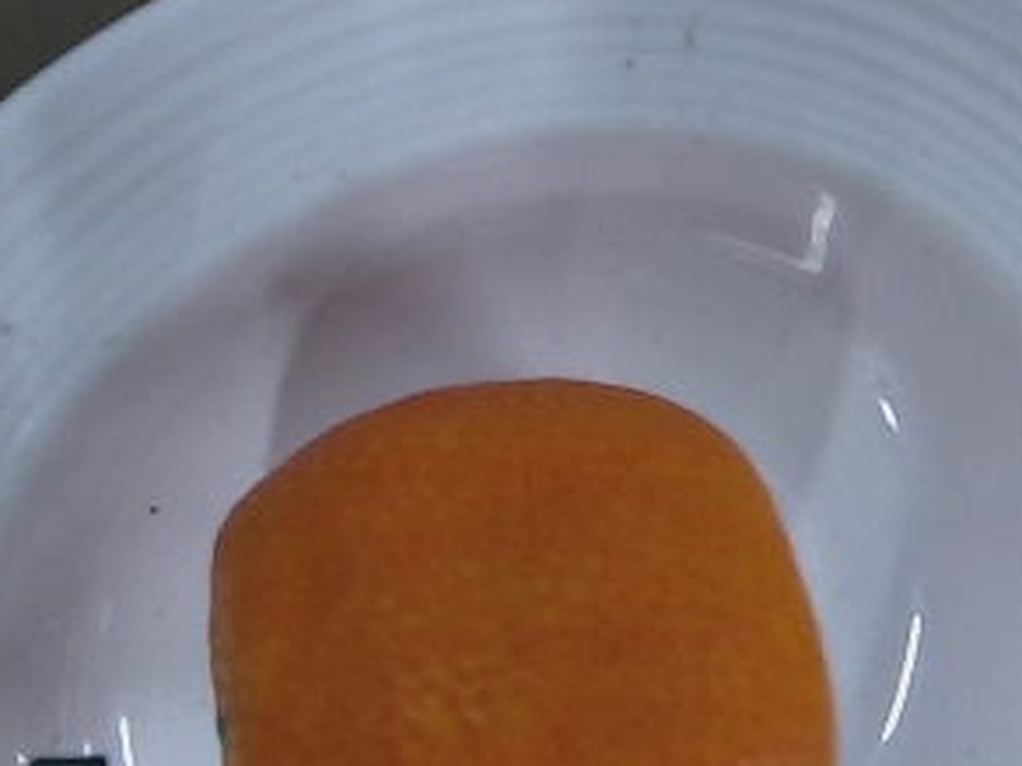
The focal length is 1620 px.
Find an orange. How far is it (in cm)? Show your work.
Pixel: (516, 659)
Edges: (224, 760), (811, 613)
Span in pixels = √((811 - 224)² + (760 - 613)²) = 605 px
Real span ≈ 7.6 cm
Depth = focal length · real span / span in pixels = 1620 · 7.6 / 605 = 20.4 cm
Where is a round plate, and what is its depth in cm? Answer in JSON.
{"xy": [733, 152], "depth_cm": 22.2}
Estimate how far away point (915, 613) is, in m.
0.260
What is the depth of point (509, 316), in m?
0.234
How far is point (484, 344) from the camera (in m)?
0.234
